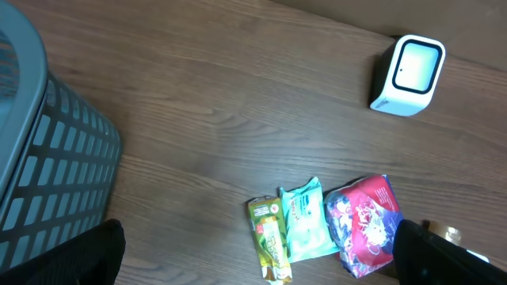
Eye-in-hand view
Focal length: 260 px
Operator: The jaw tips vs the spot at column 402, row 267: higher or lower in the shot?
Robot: higher
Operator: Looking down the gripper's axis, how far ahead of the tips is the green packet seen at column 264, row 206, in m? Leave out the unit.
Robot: 0.263
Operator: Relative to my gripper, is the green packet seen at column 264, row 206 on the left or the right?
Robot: right
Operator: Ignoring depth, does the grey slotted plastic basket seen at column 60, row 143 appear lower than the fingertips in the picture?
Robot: no
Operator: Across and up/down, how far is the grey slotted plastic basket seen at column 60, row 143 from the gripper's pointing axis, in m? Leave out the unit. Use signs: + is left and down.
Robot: 0.190, 0.038
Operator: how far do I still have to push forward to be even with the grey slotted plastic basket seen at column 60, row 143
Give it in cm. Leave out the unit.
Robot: 15.3
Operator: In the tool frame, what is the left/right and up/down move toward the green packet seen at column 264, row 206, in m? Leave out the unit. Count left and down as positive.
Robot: -0.017, 0.206
